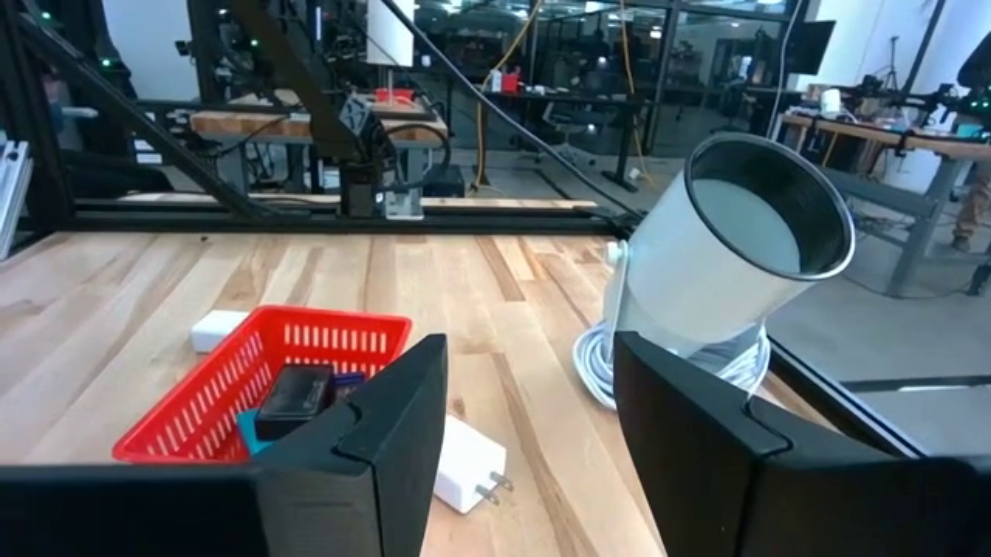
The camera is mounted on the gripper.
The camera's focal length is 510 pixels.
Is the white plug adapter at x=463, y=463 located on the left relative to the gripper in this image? yes
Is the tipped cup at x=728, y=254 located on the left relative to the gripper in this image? no
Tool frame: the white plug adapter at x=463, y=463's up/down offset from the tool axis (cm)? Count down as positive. +14.3
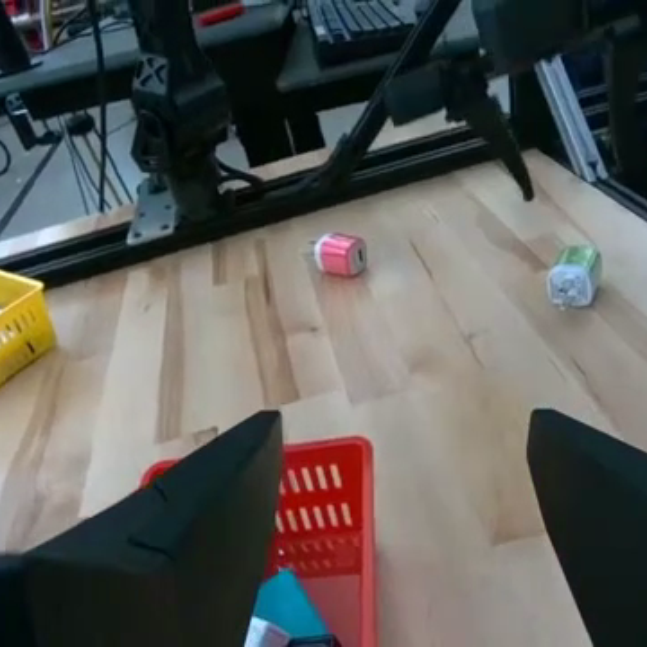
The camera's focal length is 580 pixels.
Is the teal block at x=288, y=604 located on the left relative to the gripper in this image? yes
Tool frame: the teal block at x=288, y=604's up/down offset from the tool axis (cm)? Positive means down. +14.1
